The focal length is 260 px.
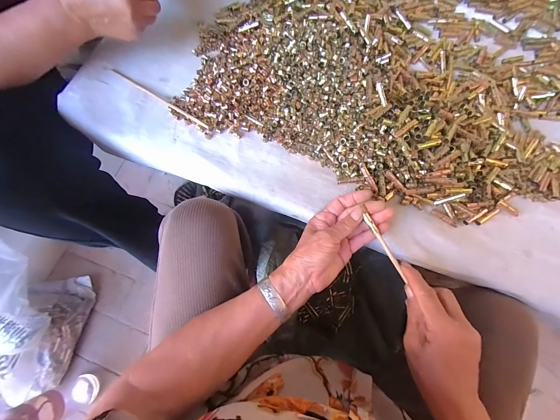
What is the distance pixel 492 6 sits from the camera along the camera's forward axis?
48.7 centimetres

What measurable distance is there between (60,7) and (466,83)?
61.3 cm

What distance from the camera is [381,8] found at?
0.468 m

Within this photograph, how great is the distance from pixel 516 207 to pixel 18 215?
0.747 meters

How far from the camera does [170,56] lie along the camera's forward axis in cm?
44.8

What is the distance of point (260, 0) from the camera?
46.8 centimetres

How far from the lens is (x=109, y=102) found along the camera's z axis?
0.417 meters

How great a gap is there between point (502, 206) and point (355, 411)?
1.121 ft

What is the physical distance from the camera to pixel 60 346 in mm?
654

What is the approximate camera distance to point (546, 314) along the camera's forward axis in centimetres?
34.1

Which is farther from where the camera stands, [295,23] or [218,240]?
[295,23]

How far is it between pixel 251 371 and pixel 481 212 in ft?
1.281

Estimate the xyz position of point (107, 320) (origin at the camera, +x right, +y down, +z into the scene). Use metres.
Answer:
(-0.469, 0.299, 0.700)

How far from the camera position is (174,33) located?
45.2 centimetres

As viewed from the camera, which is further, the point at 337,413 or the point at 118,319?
the point at 118,319

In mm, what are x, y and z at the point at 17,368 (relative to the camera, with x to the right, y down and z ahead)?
(-595, 359, 582)

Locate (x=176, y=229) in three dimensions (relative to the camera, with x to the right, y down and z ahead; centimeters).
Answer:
(-13.5, 2.6, 33.6)

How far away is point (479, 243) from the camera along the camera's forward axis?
0.362 metres

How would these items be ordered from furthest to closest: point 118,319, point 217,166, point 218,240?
point 118,319 → point 217,166 → point 218,240

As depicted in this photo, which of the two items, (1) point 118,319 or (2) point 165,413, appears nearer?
(2) point 165,413

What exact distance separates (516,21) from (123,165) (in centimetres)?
102.9

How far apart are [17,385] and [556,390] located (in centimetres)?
148.4

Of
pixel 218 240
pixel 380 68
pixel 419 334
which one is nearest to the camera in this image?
pixel 419 334
